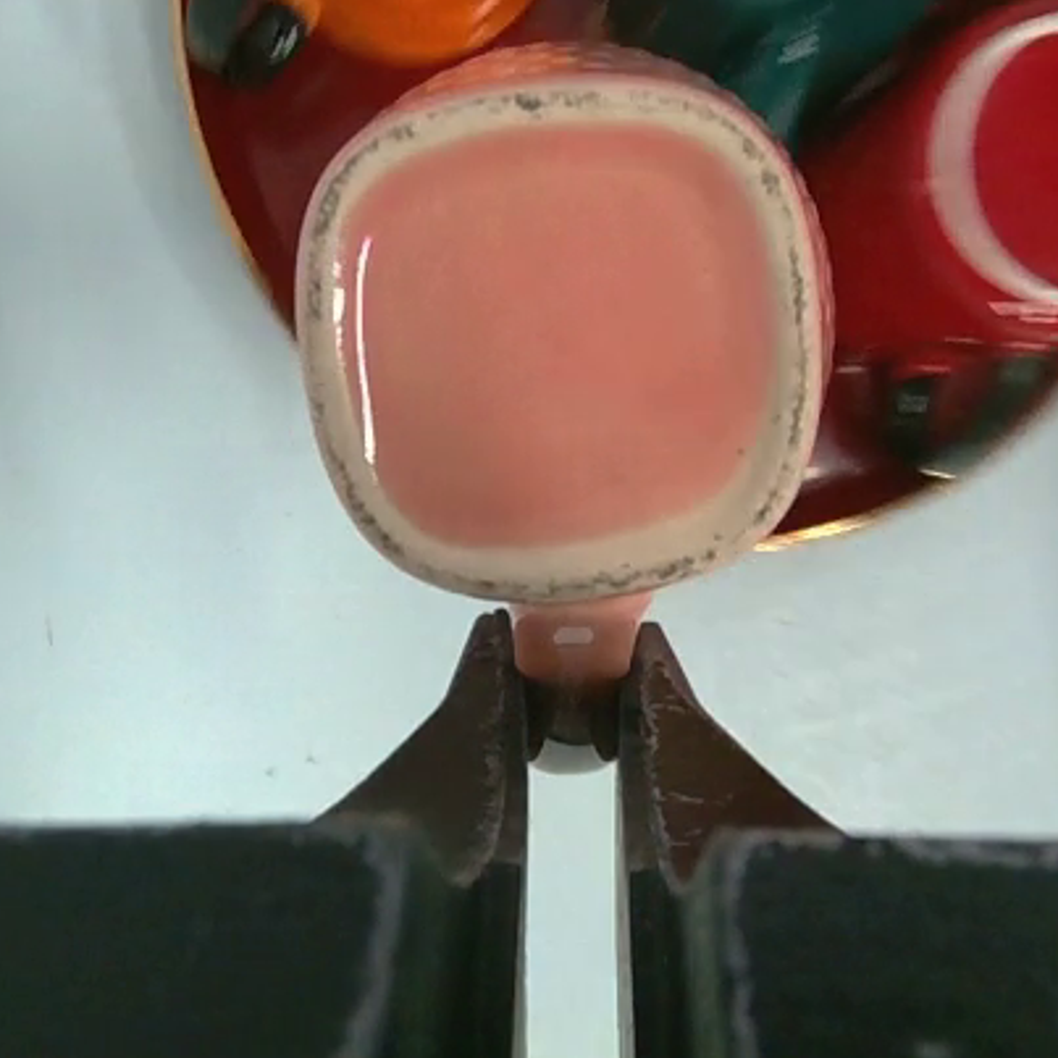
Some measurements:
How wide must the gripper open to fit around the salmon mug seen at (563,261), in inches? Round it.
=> Best guess: 2 in.
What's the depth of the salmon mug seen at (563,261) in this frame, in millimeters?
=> About 95 mm from the camera.
